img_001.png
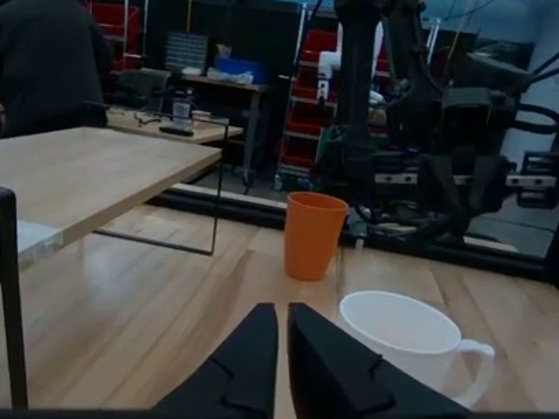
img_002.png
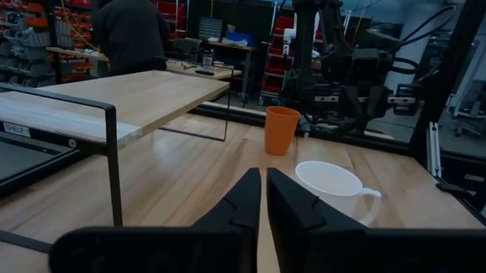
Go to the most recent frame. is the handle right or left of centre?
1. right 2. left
1
